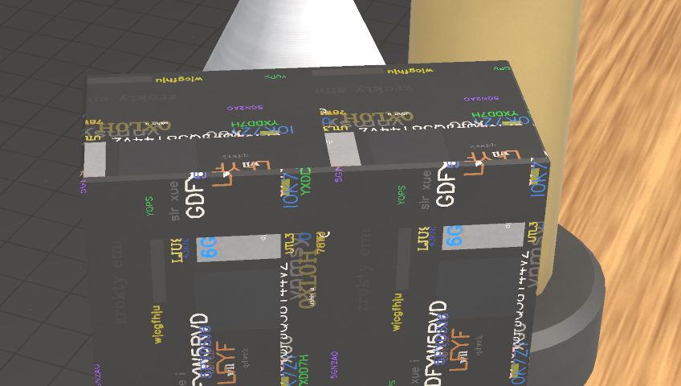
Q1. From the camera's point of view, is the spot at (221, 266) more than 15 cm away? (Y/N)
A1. Y

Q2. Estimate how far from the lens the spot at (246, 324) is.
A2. approx. 34.8 cm

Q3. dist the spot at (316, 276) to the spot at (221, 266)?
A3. approx. 2.1 cm

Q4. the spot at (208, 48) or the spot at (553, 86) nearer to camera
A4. the spot at (553, 86)

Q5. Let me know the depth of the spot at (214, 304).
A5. approx. 34.4 cm

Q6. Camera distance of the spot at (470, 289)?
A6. approx. 35.0 cm

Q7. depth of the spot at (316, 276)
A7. approx. 34.3 cm

